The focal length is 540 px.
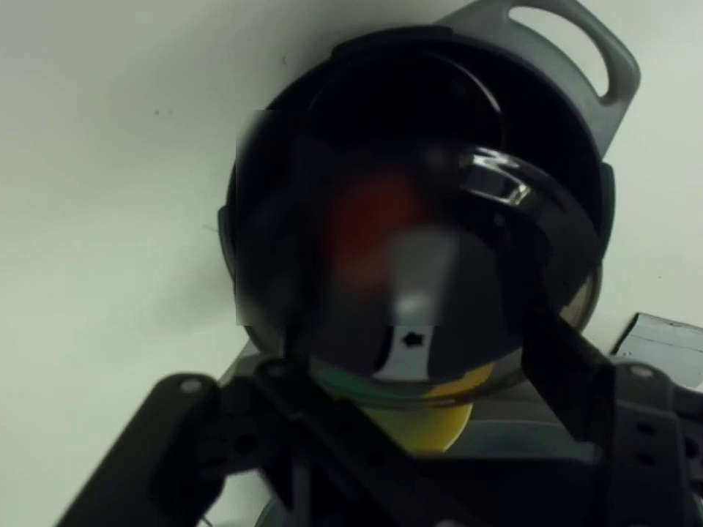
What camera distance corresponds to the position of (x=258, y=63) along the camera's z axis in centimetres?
22.4

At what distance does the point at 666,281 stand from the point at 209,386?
25.3 cm

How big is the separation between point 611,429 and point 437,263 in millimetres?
66

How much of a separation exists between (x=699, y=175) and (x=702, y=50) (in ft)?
0.182

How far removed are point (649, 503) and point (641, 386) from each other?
46 mm

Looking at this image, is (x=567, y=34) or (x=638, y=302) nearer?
(x=567, y=34)

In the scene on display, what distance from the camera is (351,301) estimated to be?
16.1 cm

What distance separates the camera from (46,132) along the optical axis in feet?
0.771

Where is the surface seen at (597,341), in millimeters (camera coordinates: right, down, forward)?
(132, 42, 299)

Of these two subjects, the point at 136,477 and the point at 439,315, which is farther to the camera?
the point at 439,315

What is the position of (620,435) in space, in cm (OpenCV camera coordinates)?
(4.6, 2.9, 9.5)

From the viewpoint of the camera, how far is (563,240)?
157 millimetres

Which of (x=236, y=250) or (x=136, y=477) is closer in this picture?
(x=136, y=477)

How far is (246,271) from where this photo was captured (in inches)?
6.40

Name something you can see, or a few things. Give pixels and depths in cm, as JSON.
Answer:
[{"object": "pot", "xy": [564, 109], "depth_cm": 14.9}, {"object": "lid", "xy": [468, 311], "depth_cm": 16.4}]

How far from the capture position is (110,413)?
32.0cm

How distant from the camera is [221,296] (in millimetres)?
280

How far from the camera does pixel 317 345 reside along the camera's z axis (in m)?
0.174
